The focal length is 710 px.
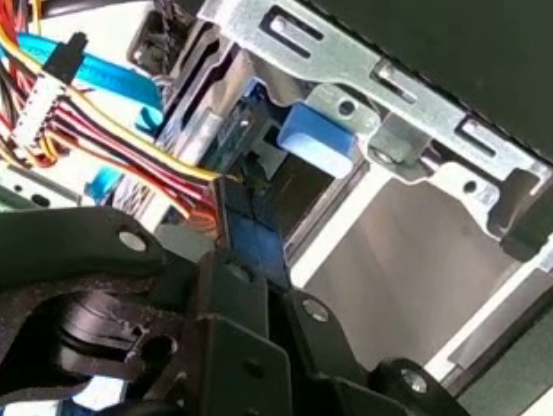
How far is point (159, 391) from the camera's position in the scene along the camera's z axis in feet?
0.318

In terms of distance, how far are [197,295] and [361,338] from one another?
0.509ft

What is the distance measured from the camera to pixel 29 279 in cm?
9.0

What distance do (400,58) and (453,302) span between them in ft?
0.325

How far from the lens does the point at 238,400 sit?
84 mm

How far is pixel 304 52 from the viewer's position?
14.0 cm

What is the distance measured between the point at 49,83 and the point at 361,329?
0.160m

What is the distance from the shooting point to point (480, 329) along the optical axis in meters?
0.177

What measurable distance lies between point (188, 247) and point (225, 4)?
0.149 feet

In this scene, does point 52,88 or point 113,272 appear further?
point 52,88

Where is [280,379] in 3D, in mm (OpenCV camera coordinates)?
(1, 23, 94)

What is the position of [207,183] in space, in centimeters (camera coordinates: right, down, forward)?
(-1.6, -0.6, 16.0)

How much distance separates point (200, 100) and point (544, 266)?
99mm

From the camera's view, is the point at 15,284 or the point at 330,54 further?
the point at 330,54

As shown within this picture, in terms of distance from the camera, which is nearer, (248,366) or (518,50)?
(248,366)

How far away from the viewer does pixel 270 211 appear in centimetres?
15.7

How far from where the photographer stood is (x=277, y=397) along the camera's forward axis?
90 mm

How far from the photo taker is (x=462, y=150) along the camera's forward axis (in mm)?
154

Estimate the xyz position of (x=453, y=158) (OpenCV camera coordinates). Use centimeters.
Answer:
(3.9, -1.1, 16.6)

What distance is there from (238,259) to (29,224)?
0.040 m

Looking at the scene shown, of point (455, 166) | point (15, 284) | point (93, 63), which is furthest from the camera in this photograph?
point (93, 63)

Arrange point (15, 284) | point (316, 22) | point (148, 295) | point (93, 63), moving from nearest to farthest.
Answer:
point (15, 284) < point (148, 295) < point (316, 22) < point (93, 63)

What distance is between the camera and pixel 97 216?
0.365 ft
